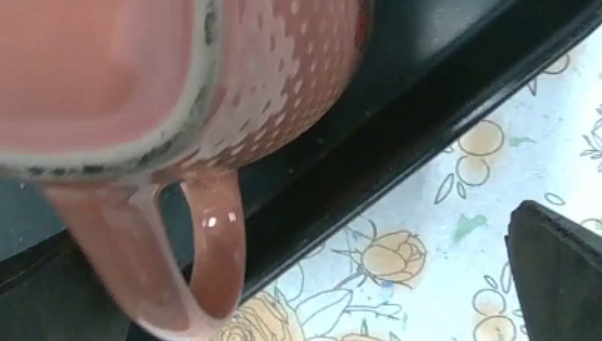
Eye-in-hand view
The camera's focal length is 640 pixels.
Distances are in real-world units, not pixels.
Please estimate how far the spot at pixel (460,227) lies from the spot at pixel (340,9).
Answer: 9.2cm.
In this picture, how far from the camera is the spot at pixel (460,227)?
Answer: 18.9cm.
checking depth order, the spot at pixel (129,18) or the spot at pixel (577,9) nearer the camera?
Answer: The spot at pixel (129,18).
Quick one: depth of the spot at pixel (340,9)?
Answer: 12.1cm.
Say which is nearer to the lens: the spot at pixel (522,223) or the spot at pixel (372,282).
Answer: The spot at pixel (522,223).
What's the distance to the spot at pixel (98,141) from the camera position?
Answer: 8.5cm.
